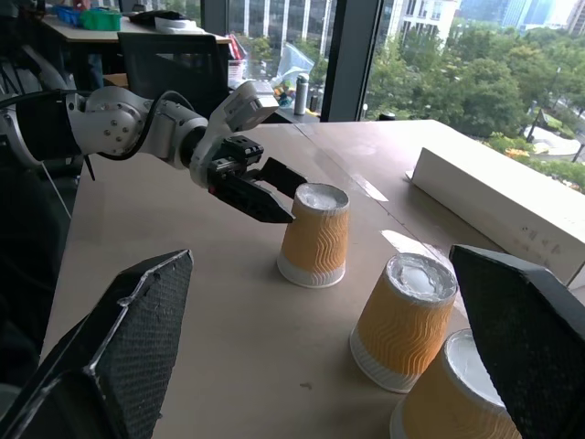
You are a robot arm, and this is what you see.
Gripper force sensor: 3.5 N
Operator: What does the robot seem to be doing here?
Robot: Handling upside-down paper cups
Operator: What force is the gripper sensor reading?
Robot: The gripper force sensor reads 3.5 N.
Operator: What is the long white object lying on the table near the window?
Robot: A long white box
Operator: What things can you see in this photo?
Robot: There are three paper cups, a robot arm, a long white box, a table, a chair, and large windows with trees outside.
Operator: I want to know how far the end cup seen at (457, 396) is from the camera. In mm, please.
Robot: 189 millimeters
